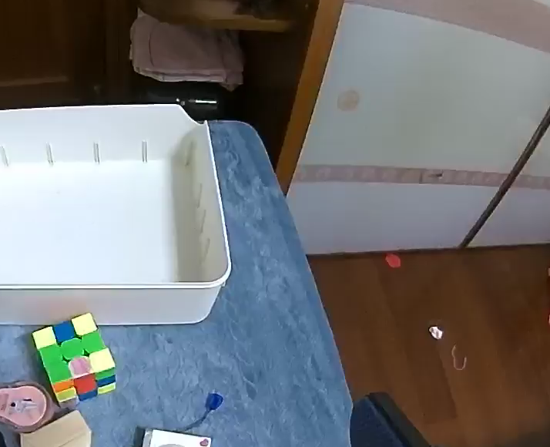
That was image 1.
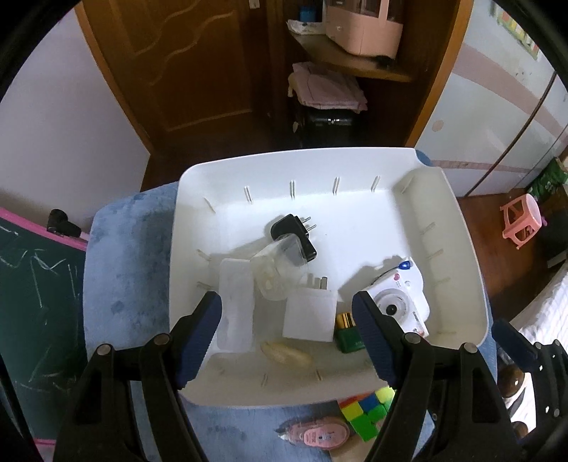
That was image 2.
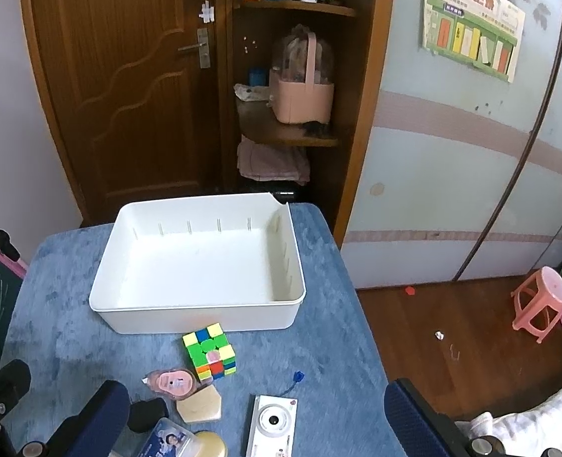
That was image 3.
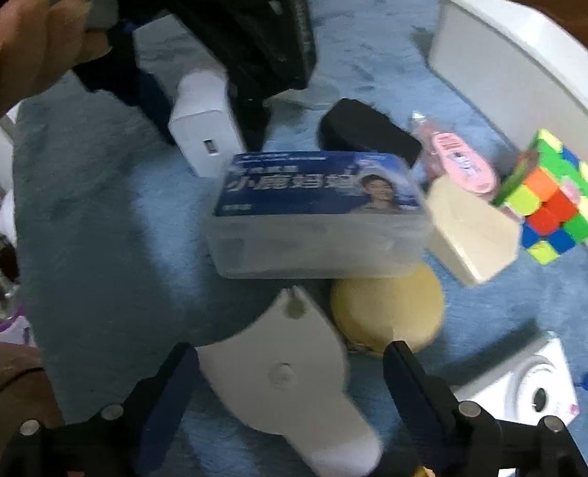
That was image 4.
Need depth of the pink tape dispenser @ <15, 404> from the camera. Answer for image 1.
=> approx. 33.3 centimetres
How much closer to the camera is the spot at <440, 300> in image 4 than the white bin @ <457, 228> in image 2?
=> 5.8 centimetres
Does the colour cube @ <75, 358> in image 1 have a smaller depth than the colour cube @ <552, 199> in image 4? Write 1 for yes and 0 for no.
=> 0
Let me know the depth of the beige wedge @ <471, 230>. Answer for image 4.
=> approx. 14.5 centimetres
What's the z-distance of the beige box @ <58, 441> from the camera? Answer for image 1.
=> approx. 31.8 centimetres
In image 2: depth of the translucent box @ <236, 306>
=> approx. 19.7 centimetres
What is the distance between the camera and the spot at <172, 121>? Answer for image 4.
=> approx. 13.7 centimetres
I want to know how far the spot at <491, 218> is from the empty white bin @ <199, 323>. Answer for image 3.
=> approx. 130.5 centimetres
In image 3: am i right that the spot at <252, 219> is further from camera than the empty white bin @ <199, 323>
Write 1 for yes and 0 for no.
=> 1
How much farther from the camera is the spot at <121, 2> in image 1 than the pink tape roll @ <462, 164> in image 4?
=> 105.9 centimetres
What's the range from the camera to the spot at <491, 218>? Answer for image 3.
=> approx. 114.7 centimetres
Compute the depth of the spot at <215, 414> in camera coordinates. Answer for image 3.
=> approx. 32.4 centimetres
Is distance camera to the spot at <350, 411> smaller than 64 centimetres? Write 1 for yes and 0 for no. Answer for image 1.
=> 1
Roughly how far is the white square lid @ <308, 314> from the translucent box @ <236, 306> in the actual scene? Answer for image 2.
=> approx. 7.3 centimetres
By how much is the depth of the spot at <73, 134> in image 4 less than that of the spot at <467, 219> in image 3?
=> 93.6 centimetres
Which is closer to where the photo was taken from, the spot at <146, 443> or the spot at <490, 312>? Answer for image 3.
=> the spot at <146, 443>
